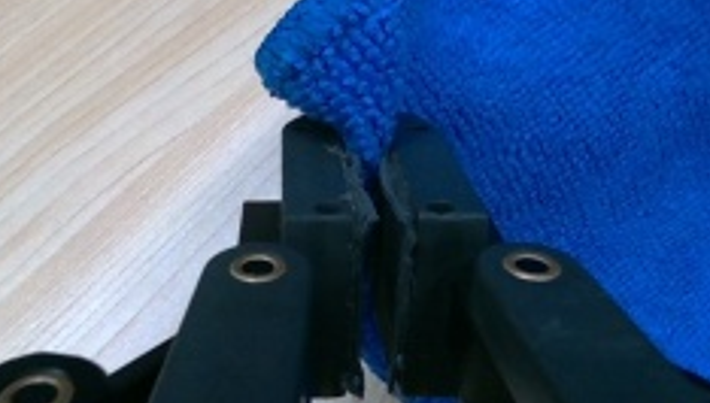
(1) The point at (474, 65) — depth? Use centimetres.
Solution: 10.3 centimetres
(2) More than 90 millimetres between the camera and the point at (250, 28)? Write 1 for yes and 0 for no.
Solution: 1
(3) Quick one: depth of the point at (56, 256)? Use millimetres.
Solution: 185 millimetres
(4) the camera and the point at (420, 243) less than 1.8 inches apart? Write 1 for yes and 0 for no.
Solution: 0
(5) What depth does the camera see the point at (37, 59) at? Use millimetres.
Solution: 221 millimetres
